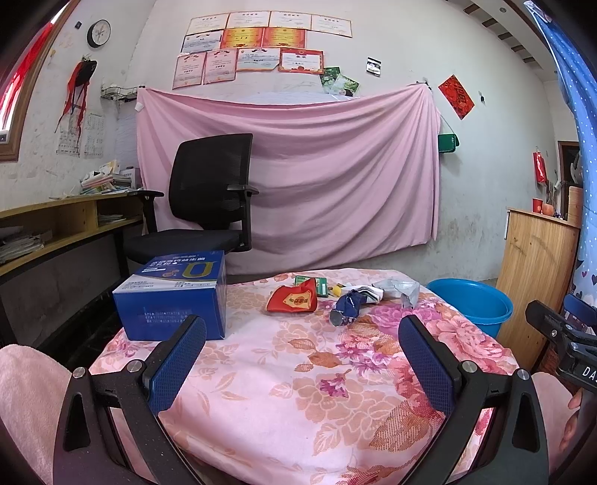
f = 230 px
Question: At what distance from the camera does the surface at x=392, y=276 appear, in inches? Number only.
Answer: 21.9

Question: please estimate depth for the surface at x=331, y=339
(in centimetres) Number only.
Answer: 27.3

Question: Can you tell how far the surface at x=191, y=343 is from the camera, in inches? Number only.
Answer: 3.5

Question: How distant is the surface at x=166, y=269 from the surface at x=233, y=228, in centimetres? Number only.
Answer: 89.1

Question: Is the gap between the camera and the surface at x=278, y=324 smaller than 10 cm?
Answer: no

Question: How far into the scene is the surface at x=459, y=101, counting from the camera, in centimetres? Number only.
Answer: 122.6

